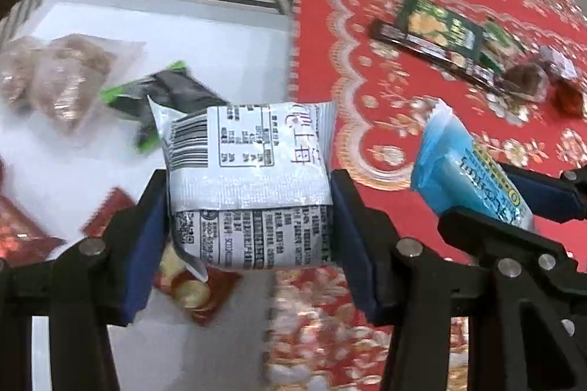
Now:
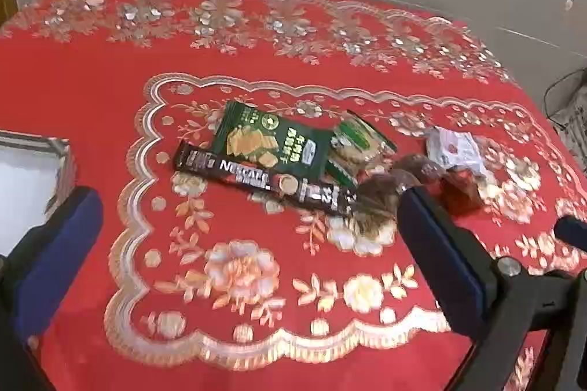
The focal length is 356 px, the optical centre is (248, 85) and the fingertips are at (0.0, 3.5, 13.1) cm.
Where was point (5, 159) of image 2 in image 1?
[213, 16]
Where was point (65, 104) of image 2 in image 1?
out of view
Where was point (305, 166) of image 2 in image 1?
[467, 50]
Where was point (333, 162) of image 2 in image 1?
[484, 52]
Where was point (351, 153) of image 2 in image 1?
[498, 47]
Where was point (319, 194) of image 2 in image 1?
[480, 71]
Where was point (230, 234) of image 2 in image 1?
[422, 90]
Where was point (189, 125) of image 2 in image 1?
[372, 8]
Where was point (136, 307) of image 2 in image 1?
[362, 139]
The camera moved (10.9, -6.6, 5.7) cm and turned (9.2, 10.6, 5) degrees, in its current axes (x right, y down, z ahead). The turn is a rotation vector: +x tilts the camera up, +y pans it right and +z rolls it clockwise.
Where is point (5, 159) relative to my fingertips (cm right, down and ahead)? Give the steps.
In image 1: (213, 16)
Lens distortion: too large to triangulate
Estimated depth ≈ 23.1 cm
Right of the camera ≈ -19.4 cm
Down from the camera ≈ 5.9 cm
From the fingertips = (right, down, depth) − fingertips = (-19.4, 5.9, 23.1) − (0.0, 3.5, 13.1) = (-19.4, 2.4, 10.0) cm
Between the fingers? no
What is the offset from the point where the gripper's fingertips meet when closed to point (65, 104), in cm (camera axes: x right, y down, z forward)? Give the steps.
In image 1: out of view, so can't triangulate
Estimated depth ≈ 30.7 cm
Right of the camera ≈ -17.5 cm
Down from the camera ≈ 1.8 cm
From the fingertips = (right, down, depth) − fingertips = (-17.5, 1.8, 30.7) − (0.0, 3.5, 13.1) = (-17.5, -1.7, 17.6) cm
Between the fingers? no
